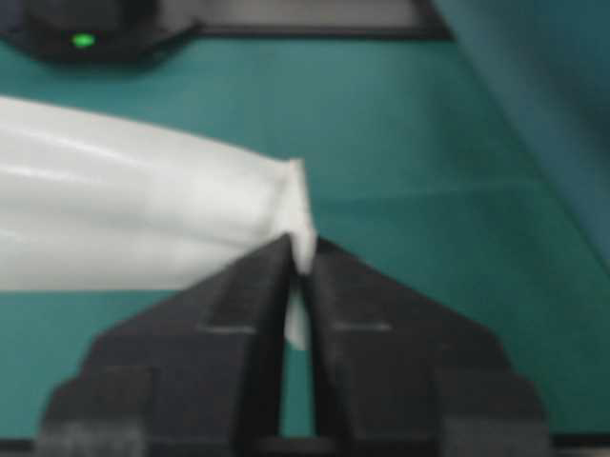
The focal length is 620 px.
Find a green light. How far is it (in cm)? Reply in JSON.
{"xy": [84, 41], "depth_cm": 51.3}
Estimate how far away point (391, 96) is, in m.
0.548
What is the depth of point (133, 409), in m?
0.066
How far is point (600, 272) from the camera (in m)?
0.416
